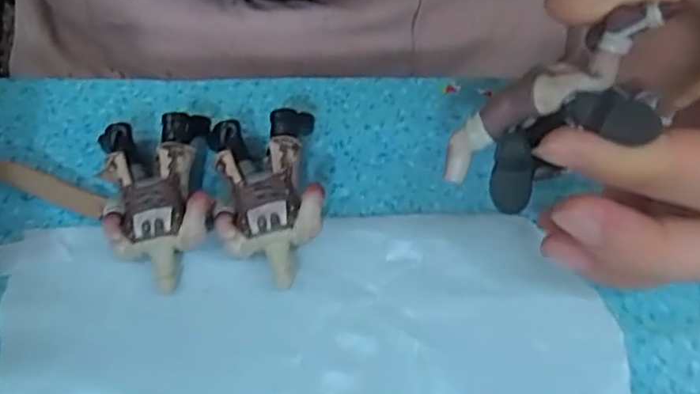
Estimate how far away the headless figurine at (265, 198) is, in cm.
20.3
